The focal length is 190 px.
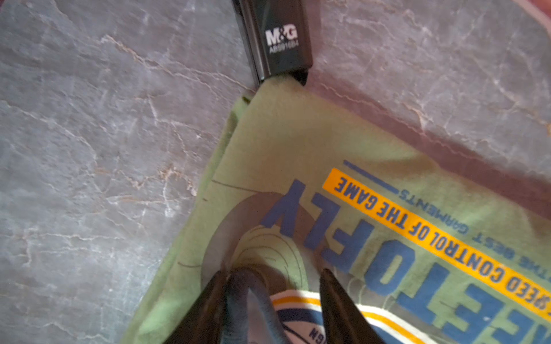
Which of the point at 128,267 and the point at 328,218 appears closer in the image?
the point at 328,218

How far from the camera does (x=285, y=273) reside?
0.098m

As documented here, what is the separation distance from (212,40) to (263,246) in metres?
0.113

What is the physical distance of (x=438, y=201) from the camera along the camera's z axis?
0.310 ft

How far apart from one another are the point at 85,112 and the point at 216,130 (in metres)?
0.077

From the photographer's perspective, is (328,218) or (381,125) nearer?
(328,218)

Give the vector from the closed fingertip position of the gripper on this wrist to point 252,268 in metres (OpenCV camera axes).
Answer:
(-0.010, -0.005, 0.002)

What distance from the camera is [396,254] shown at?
9.6 cm

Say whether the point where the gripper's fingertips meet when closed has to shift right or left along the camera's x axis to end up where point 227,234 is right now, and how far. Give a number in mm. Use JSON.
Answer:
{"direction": "left", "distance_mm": 21}

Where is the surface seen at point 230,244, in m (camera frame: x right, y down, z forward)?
(-0.020, 0.033, 0.093)

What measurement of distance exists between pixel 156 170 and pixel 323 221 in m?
0.100

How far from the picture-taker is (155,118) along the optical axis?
11.5 cm

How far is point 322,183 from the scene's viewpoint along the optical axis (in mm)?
96

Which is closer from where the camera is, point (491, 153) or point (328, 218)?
point (328, 218)

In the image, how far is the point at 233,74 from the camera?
115 mm

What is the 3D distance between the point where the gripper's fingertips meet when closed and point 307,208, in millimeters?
37

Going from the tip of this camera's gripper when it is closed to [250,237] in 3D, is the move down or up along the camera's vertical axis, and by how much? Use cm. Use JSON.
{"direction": "up", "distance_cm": 2.0}

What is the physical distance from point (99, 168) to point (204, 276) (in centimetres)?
8.8

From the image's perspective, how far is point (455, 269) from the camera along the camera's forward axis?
9.4 centimetres

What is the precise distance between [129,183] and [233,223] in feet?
0.239

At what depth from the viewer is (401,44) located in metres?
0.119

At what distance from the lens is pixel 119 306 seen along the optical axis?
11.8 centimetres

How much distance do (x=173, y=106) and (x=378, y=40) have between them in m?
0.130

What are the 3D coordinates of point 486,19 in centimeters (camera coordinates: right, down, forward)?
(13.2, -8.8, 12.0)

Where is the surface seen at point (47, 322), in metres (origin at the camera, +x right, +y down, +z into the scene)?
(-0.137, 0.086, 0.117)
